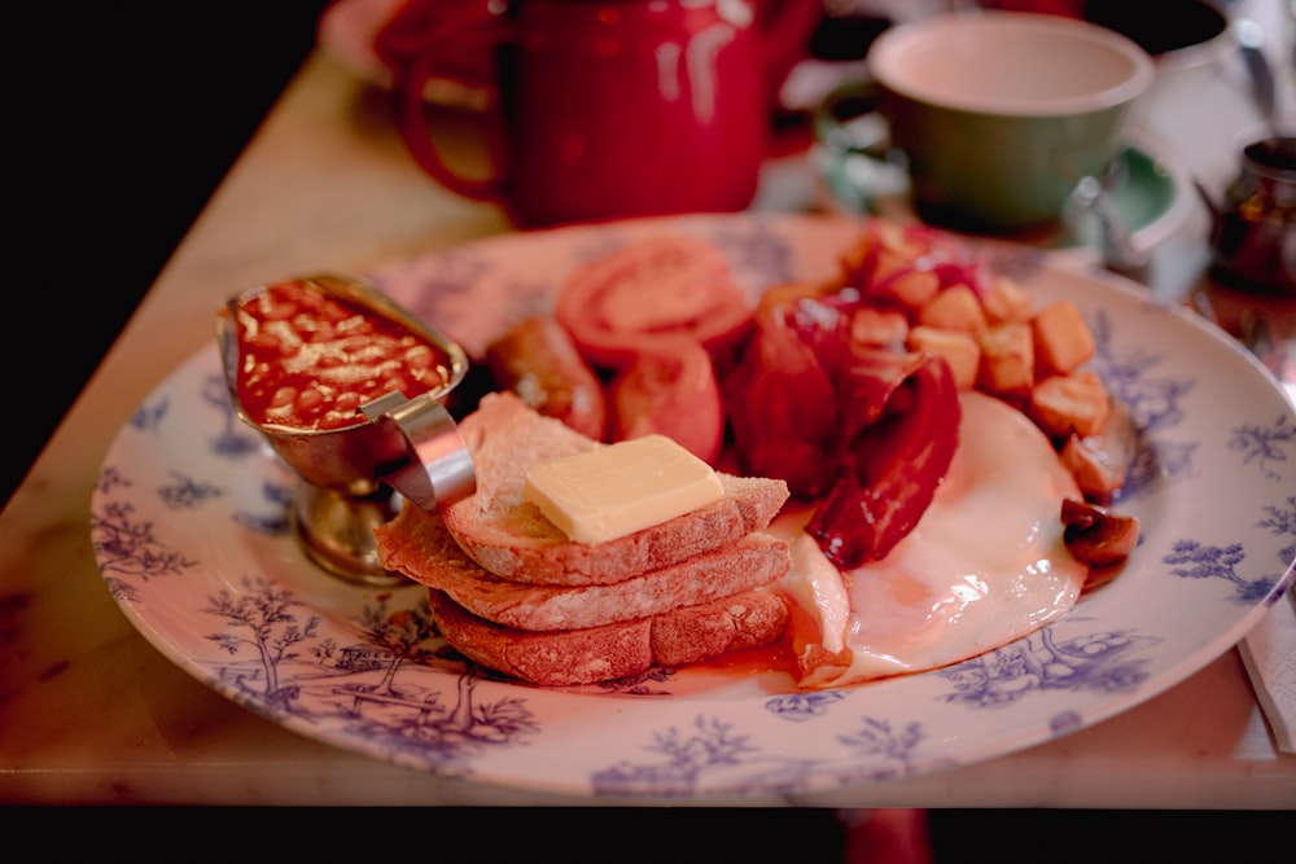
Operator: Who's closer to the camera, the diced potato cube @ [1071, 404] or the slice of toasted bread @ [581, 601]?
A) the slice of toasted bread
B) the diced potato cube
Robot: A
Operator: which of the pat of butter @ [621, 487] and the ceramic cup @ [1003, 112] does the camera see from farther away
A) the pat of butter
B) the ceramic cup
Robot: B
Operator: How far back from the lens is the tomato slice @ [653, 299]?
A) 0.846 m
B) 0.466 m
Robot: B
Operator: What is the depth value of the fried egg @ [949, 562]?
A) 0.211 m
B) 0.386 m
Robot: B
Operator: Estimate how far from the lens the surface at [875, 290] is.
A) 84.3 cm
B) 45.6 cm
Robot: B
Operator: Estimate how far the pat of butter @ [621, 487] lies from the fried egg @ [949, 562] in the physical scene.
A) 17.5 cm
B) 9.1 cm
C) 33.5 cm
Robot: B
